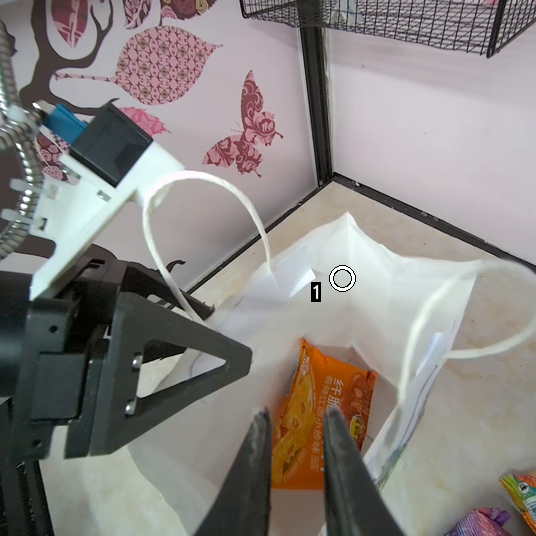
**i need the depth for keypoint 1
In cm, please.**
27.8cm

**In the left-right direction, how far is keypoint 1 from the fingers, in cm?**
4.7cm to the right

